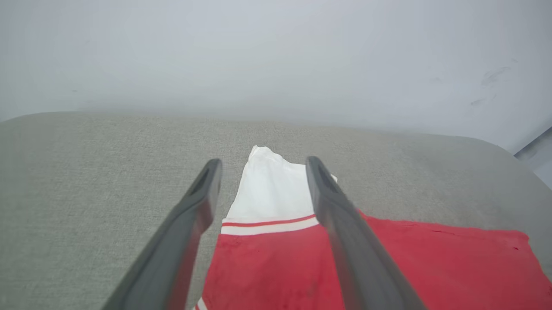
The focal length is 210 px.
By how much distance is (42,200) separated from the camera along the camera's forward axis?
227 millimetres

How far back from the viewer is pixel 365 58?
1.657ft

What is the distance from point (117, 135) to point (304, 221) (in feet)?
1.006

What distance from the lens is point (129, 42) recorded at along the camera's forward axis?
1.402 feet

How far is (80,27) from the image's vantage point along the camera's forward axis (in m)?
0.400

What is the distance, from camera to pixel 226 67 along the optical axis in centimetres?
48.2

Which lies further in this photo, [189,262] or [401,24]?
[401,24]

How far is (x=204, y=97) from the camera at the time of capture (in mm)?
526

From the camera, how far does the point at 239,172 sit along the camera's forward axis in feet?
0.986

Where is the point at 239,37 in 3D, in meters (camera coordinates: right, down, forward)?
(-0.075, -0.231, 0.440)

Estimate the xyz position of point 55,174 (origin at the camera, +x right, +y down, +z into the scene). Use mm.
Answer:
(-277, 34, 255)

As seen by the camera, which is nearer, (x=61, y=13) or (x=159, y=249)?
(x=159, y=249)

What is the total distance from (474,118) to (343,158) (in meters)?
0.678

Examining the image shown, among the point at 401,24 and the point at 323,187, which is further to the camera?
the point at 401,24

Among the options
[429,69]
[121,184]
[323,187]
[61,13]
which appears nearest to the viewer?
[323,187]

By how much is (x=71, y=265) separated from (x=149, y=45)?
1.355ft

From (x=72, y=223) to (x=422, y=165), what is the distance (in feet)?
1.700

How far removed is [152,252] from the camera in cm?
5.9

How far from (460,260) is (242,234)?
0.266 meters

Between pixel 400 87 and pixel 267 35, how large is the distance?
392 mm

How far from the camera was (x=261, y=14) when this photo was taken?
416 millimetres

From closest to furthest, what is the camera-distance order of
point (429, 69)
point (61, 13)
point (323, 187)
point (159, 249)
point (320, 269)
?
point (159, 249), point (323, 187), point (320, 269), point (61, 13), point (429, 69)

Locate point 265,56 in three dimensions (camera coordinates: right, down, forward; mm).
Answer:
(-21, -204, 473)
